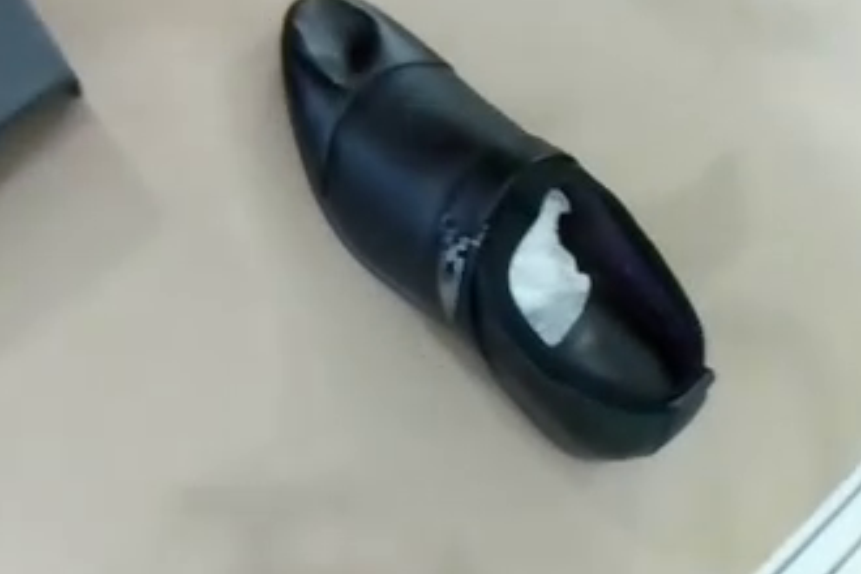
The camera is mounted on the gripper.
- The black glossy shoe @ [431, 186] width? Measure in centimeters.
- 9 centimeters
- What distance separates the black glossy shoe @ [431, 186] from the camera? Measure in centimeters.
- 40 centimeters
